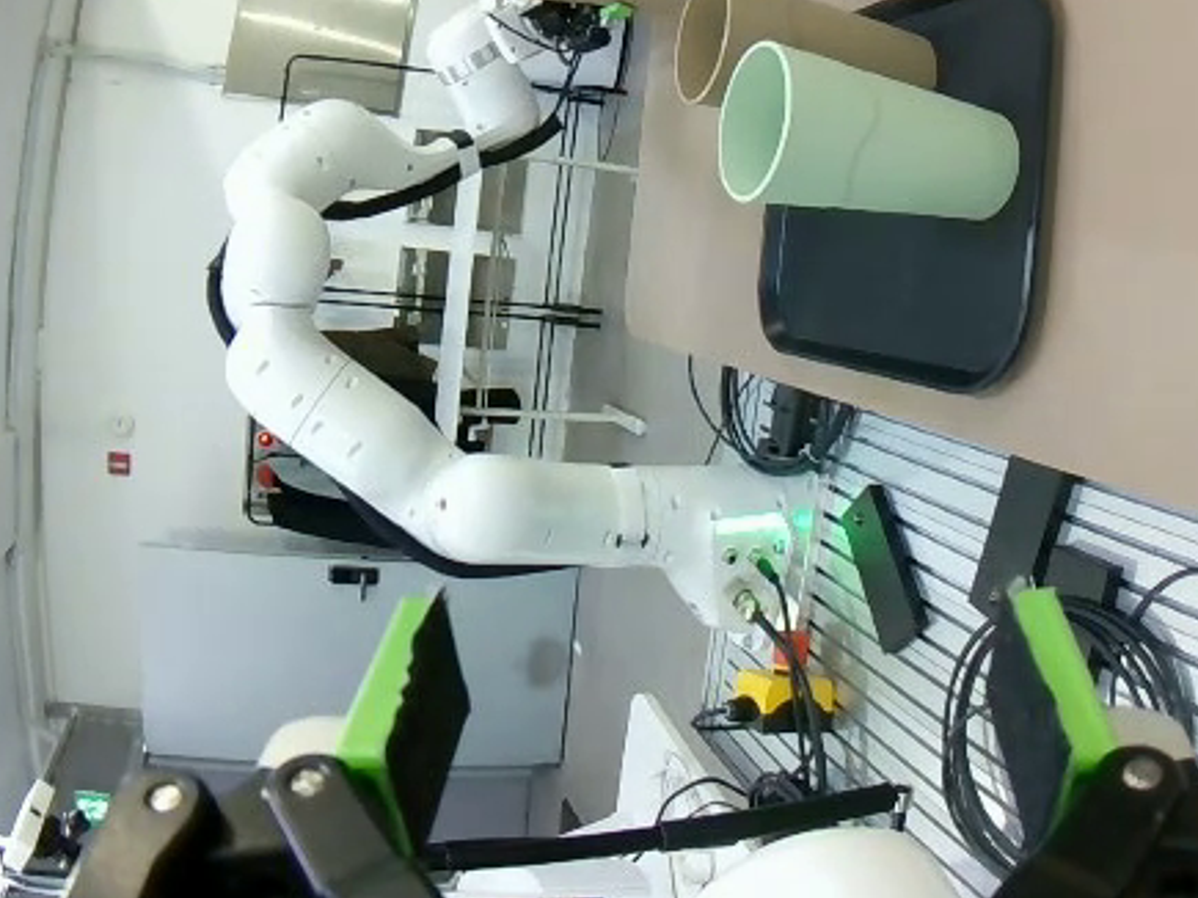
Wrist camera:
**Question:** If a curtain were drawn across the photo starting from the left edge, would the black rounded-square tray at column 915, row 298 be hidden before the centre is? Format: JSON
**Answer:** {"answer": "no"}

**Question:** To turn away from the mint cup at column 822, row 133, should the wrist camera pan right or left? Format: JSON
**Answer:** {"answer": "left"}

